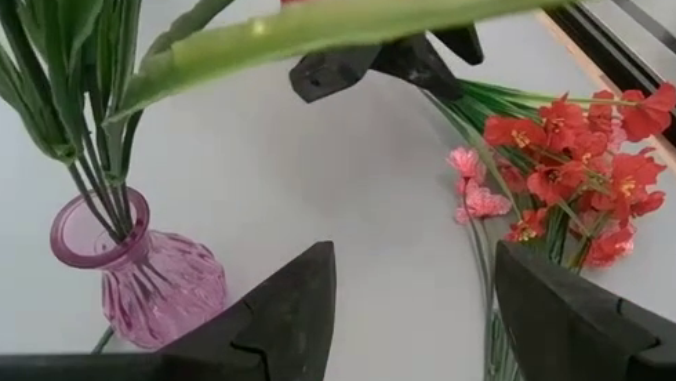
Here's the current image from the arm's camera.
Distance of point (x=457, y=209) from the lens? 12.0 in
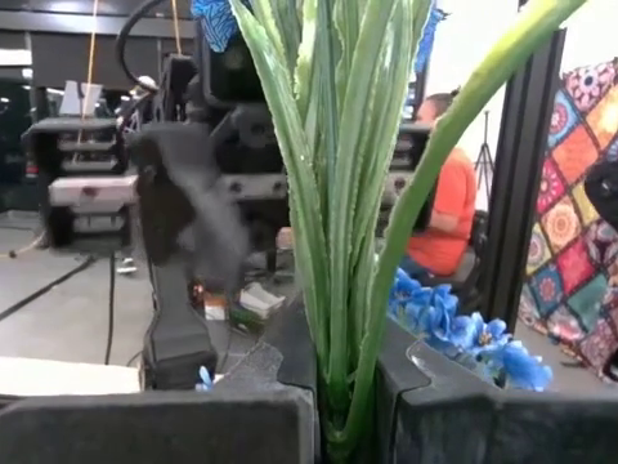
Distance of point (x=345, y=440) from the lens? 3.0 in
